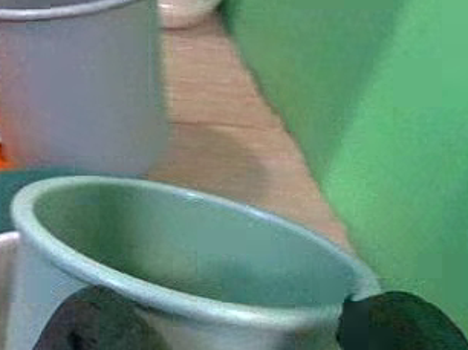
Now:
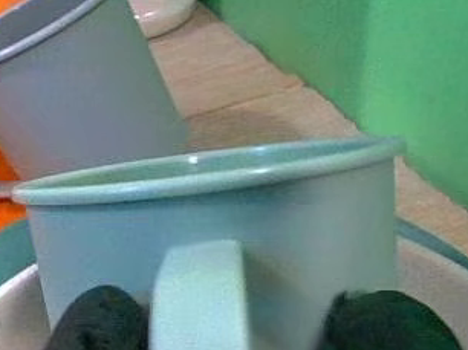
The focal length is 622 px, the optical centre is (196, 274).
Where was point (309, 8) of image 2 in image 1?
[314, 66]
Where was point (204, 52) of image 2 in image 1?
[204, 61]
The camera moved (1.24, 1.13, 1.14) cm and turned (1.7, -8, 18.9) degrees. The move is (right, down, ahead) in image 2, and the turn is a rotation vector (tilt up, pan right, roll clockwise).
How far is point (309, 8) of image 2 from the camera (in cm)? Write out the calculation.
Same point in image 1: (314, 66)
Lens distortion: small
Corrected for the turn = (314, 66) rotated by (-1.7, 8, -18.9) degrees = (330, 39)
Disparity in y = 39 − 8 = 31 px
Pixels from centre = 39 − 274 = -235 px
Depth = (focal length × move down − pixels from centre × move ahead) / disparity = (622 × 1.13 − (-235) × 1.14) / 31 = (702.86 − (-267.9)) / 31 = 970.76 / 31 = 31.3 cm
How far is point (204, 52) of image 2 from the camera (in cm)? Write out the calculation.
Same point in image 1: (204, 61)
Lens distortion: small
Corrected for the turn = (204, 61) rotated by (-1.7, 8, -18.9) degrees = (223, 75)
Disparity in y = 75 − 52 = 23 px
Pixels from centre = 75 − 274 = -199 px
Depth = (focal length × move down − pixels from centre × move ahead) / disparity = (622 × 1.13 − (-199) × 1.14) / 23 = (702.86 − (-226.86)) / 23 = 929.72 / 23 = 40.4 cm
